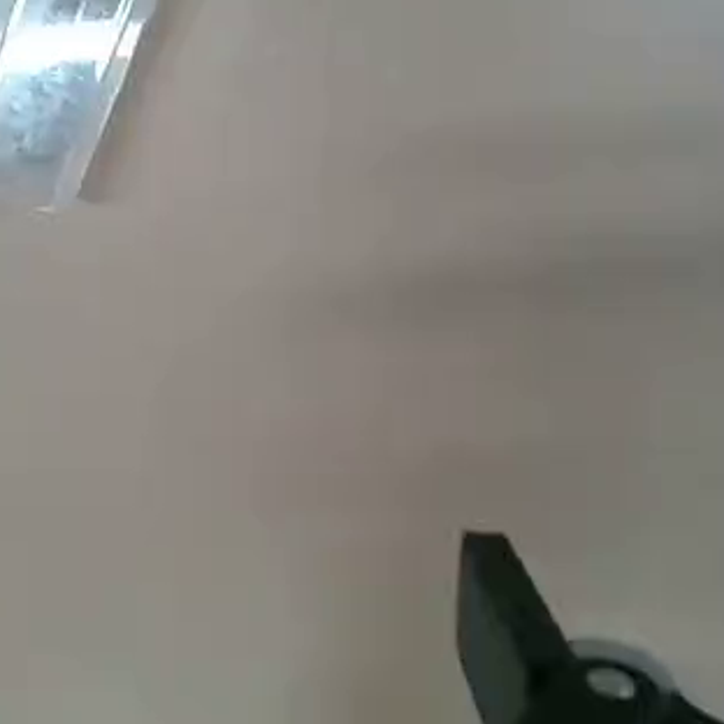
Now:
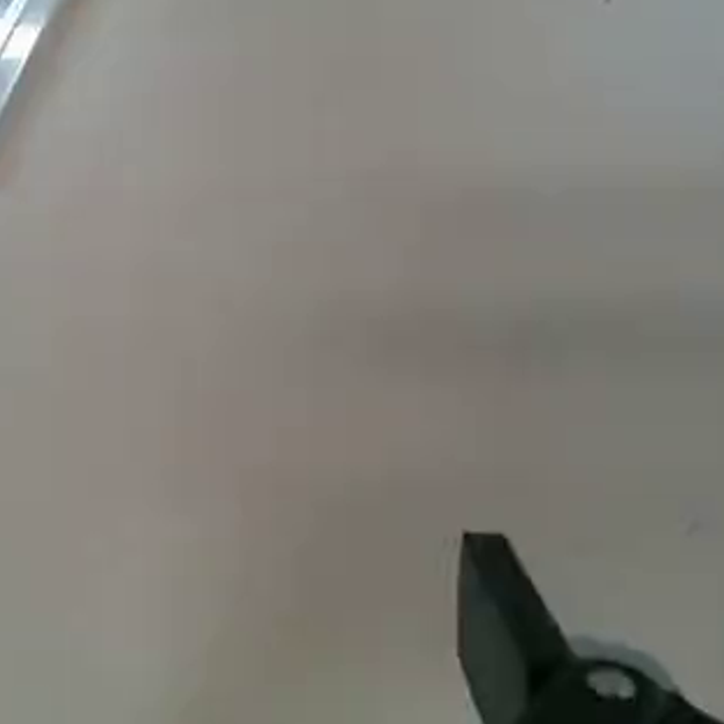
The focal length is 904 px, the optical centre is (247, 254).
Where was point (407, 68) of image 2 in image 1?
[530, 27]
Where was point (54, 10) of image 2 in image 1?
[155, 6]
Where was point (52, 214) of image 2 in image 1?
[177, 215]
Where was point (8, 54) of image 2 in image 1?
[117, 58]
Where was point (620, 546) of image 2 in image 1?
out of view
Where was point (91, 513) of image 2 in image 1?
[242, 513]
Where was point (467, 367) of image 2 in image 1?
[618, 331]
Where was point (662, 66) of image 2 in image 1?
out of view
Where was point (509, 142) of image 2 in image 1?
[644, 93]
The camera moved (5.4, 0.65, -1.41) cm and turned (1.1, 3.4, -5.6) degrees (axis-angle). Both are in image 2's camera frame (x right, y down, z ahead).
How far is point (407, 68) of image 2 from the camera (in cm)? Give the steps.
Same point in image 1: (530, 27)
Lens distortion: small
With the camera's turn undone = (530, 27) rotated by (-1.1, -3.4, 5.6) degrees = (490, 75)
Disparity in x = 490 - 407 = 83 px
Pixels from centre = 490 - 247 = 243 px
Depth = (focal length × move right - pixels from centre × move ahead) / disparity = (904 × 5.4 - 243 × (-1.41)) / 83 = (4881.6 - (-342.63)) / 83 = 5224.23 / 83 = 62.9 cm
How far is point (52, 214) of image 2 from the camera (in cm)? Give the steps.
Same point in image 1: (177, 215)
Lens distortion: small
With the camera's turn undone = (177, 215) rotated by (-1.1, -3.4, 5.6) degrees = (126, 223)
Disparity in x = 126 - 52 = 74 px
Pixels from centre = 126 - 247 = -121 px
Depth = (focal length × move right - pixels from centre × move ahead) / disparity = (904 × 5.4 - (-121) × (-1.41)) / 74 = (4881.6 - 170.61) / 74 = 4710.99 / 74 = 63.7 cm
